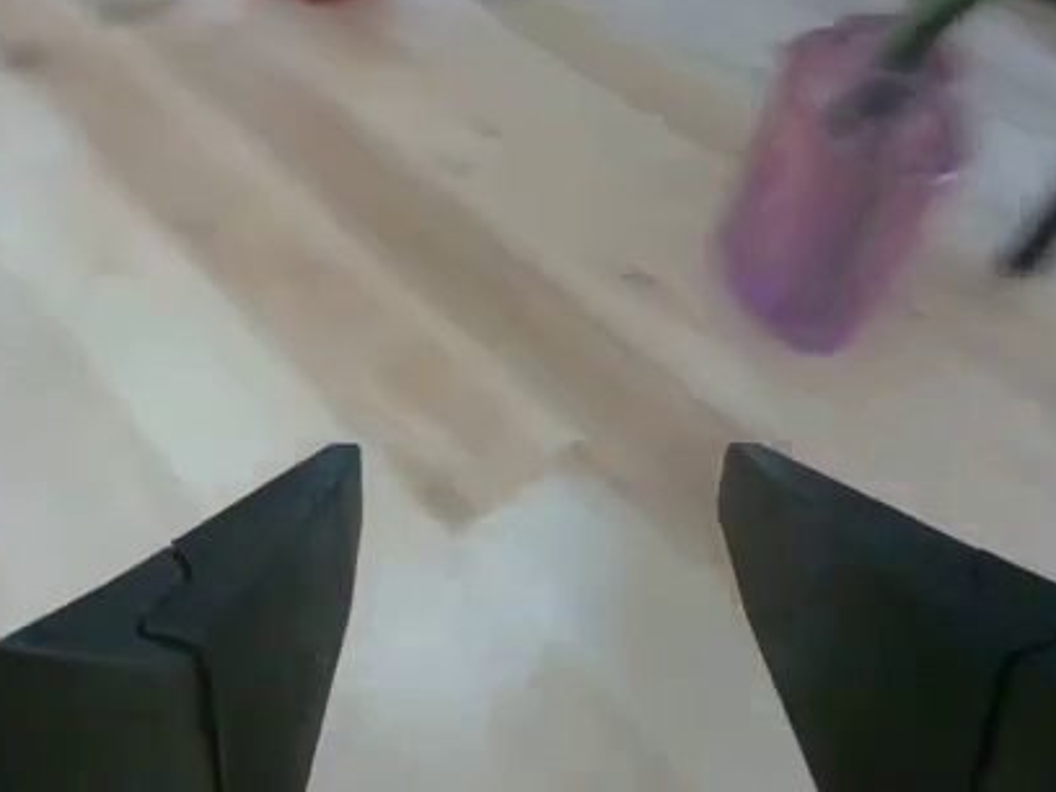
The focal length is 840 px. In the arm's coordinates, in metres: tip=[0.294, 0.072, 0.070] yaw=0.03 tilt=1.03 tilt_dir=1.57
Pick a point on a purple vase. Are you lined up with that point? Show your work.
Purple vase: pixel (837, 187)
Spot straight below the gripper: (484, 683)
Offset right in the image ≈ 0.084 m
Offset up in the image ≈ 0.105 m
Image right, in the arm's axes = (cos(yaw), sin(yaw)) = (cos(0.03), sin(0.03)) = (1.000, 0.030)
Image up, in the arm's axes = (-sin(yaw), cos(yaw)) = (-0.030, 1.000)
Move = offset right * image right + offset up * image up = 0.084 * (1.000, 0.030) + 0.105 * (-0.030, 1.000) = (0.081, 0.108) m
Target = tip + move = (0.294, 0.072) + (0.081, 0.108) = (0.375, 0.180) m
Distance to move = sqrt(0.081^2 + 0.108^2) = 0.135 m
Lined up (within 0.02 m)? 0.135 >= 0.02, so no
